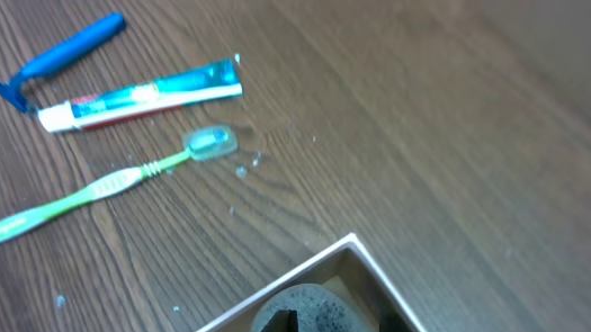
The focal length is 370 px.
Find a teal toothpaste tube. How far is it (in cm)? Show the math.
Position in the image: (209, 82)
Edges: (43, 125), (237, 76)
Size in the image = √((237 − 43)² + (125 − 76)²) = 200 px
Actual size ≈ 14.8 cm
Depth = focal length × actual size / size in the image = 370 × 14.8 / 200 = 27.4 cm
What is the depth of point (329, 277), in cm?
26.2
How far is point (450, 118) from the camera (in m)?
0.312
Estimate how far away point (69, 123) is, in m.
0.268
